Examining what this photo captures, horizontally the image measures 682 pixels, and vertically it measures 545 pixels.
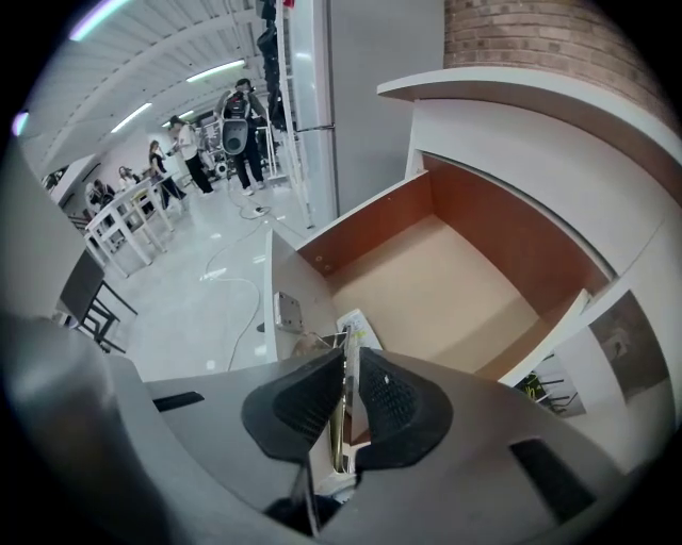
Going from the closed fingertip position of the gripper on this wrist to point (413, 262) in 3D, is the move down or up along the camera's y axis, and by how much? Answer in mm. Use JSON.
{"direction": "up", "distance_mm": 68}

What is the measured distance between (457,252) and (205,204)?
303.8 centimetres

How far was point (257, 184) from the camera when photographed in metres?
1.96

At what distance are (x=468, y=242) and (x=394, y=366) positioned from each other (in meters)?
0.26

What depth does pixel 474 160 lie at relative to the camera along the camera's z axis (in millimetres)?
133

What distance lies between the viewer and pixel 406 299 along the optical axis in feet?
0.80

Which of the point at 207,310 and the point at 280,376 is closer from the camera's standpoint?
the point at 280,376

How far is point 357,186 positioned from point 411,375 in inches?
26.67

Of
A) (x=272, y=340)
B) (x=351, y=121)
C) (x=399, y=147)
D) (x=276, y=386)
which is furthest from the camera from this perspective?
(x=399, y=147)

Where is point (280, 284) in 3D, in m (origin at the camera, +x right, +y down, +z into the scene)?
(-0.077, 0.016, 0.175)

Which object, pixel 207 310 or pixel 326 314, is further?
pixel 207 310

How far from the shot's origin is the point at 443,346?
186 millimetres

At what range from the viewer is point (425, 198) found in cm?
26.9

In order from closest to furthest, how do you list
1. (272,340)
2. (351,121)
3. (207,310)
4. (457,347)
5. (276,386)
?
(276,386) → (272,340) → (457,347) → (351,121) → (207,310)

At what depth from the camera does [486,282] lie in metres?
0.20

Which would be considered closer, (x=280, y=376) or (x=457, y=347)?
(x=280, y=376)

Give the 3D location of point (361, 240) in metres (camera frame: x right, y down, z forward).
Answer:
(0.025, -0.058, 0.293)

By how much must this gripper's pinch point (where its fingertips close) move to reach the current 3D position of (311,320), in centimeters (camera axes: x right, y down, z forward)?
(-3.8, 0.8, 8.4)

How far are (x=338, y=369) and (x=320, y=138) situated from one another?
2.032 ft

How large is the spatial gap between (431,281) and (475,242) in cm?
10.2

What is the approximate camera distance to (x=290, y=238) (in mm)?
1136

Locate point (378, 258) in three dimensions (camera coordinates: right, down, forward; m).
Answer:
(0.059, -0.025, 0.304)

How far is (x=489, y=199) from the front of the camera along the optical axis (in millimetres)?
155

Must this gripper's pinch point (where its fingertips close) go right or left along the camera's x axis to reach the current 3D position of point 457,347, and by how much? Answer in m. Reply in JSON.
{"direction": "right", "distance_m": 0.152}

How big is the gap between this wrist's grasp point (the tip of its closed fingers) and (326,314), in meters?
0.14

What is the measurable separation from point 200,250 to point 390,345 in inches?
65.24

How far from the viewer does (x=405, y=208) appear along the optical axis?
0.27 meters
